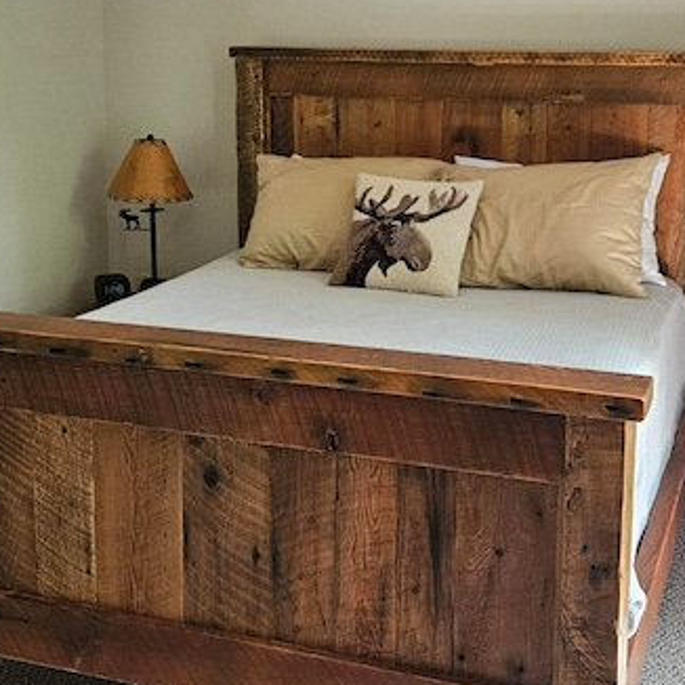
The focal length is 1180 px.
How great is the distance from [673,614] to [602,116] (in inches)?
57.9

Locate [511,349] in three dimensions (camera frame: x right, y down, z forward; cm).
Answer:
(37, 1, 260)

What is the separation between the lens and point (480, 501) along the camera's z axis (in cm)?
183

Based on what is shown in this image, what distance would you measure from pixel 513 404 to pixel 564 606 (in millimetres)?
321

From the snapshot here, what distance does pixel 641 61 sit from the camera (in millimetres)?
3420

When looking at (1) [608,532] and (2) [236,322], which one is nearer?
(1) [608,532]

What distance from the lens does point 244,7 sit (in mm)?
3985

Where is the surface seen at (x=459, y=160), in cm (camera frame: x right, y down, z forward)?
(36, -56, 361)

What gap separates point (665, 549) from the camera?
2.52 meters

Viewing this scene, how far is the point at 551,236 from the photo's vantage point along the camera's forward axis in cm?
319

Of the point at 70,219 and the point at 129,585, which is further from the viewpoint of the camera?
the point at 70,219

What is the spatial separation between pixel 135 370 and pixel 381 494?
454 millimetres

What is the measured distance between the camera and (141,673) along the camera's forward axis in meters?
2.12

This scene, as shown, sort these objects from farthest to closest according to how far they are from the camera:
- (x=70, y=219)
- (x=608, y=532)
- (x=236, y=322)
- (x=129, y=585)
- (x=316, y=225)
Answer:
(x=70, y=219) → (x=316, y=225) → (x=236, y=322) → (x=129, y=585) → (x=608, y=532)

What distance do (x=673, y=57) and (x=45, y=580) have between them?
7.54ft

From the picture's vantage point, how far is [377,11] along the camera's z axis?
3833mm

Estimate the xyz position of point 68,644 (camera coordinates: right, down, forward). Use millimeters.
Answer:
(-488, 533, 2151)

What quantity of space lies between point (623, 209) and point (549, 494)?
62.7 inches

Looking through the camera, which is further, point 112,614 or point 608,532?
point 112,614

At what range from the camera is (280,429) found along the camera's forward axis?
6.23ft

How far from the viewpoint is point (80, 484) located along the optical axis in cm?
208

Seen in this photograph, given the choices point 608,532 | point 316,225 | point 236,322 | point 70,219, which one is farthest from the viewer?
point 70,219

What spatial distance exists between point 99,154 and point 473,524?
9.16ft
